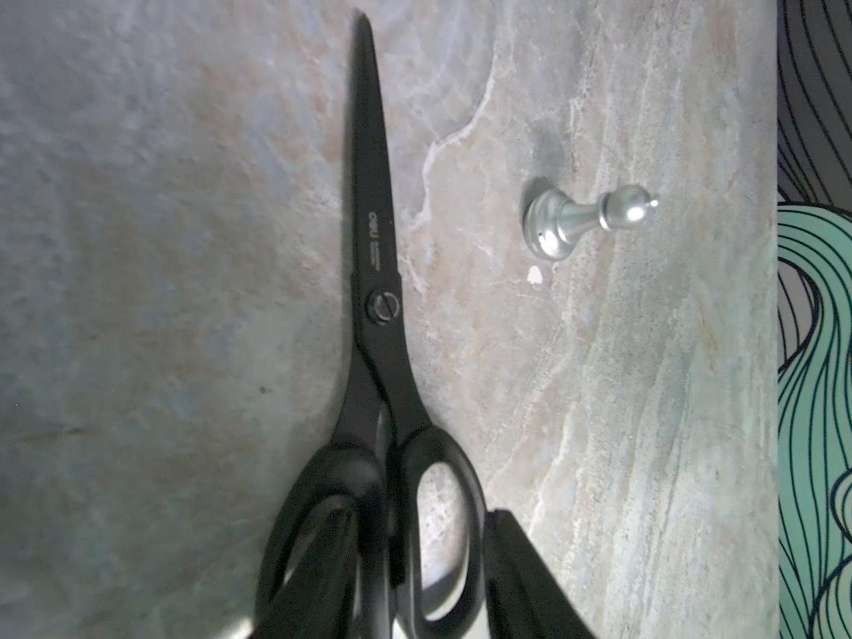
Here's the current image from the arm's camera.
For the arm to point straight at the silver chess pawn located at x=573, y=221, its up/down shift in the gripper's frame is 6 centimetres up.
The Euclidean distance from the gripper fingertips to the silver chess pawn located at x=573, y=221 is 12 centimetres.
